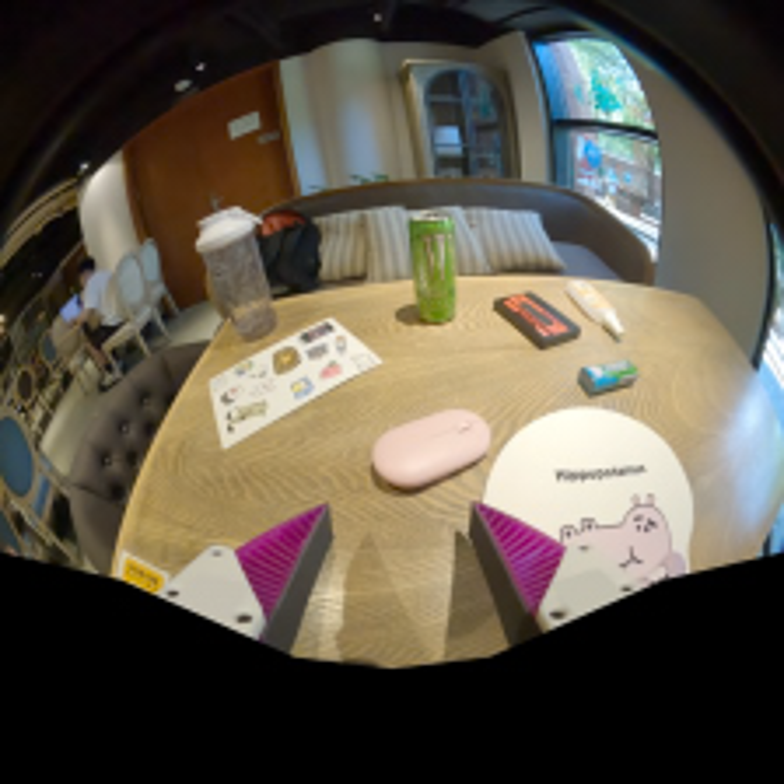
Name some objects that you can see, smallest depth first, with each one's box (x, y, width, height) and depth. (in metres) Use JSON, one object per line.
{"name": "white round hippo mat", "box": [483, 406, 210, 175], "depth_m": 0.210}
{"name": "pink oval case", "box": [371, 410, 119, 80], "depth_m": 0.242}
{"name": "green drink can", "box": [410, 214, 45, 108], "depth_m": 0.329}
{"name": "clear plastic tumbler", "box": [196, 206, 80, 134], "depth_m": 0.343}
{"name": "sticker sheet", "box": [210, 318, 172, 130], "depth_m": 0.366}
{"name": "black and red box", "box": [494, 290, 87, 60], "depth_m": 0.373}
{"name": "white tube", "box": [567, 280, 56, 60], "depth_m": 0.406}
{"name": "striped pillow", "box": [466, 206, 98, 67], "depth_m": 1.016}
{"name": "striped pillow", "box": [427, 206, 67, 70], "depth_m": 1.028}
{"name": "striped pillow", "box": [364, 206, 49, 78], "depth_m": 1.078}
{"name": "black backpack", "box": [256, 210, 66, 84], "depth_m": 1.101}
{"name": "striped pillow", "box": [315, 210, 53, 74], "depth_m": 1.178}
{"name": "white chair", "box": [140, 238, 38, 77], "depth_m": 2.274}

